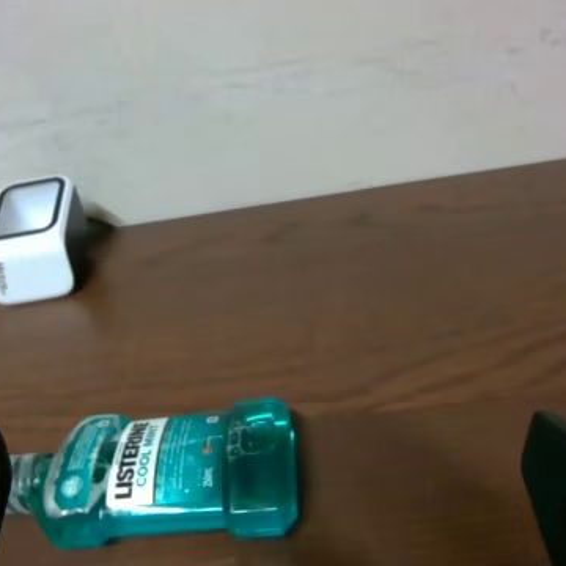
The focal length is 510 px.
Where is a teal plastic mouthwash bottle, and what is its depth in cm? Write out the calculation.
Pixel: (191, 472)
Edges: (148, 419), (155, 533)
Span in the image = √((155 - 148)² + (533 - 419)²) = 114 px
Actual span ≈ 5.9 cm
Distance from the camera = focal length · actual span / span in the image = 510 · 5.9 / 114 = 26.4 cm
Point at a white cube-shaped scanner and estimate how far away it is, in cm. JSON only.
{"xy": [33, 241], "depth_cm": 47.0}
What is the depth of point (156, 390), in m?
0.362
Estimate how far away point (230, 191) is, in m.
0.594
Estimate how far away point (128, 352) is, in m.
0.406
